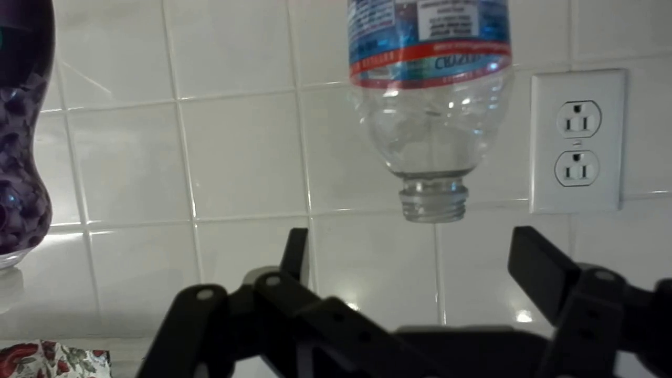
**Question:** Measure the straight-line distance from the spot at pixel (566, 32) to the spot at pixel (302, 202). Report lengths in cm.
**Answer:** about 24.5 centimeters

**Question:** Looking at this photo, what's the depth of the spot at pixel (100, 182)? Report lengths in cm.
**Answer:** about 36.0 centimeters

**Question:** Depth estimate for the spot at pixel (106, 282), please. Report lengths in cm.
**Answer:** about 37.4 centimeters

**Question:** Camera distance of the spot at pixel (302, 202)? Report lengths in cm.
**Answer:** about 33.6 centimeters

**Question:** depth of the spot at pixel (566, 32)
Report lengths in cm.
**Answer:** about 28.9 centimeters

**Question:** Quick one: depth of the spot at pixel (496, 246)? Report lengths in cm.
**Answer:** about 32.0 centimeters

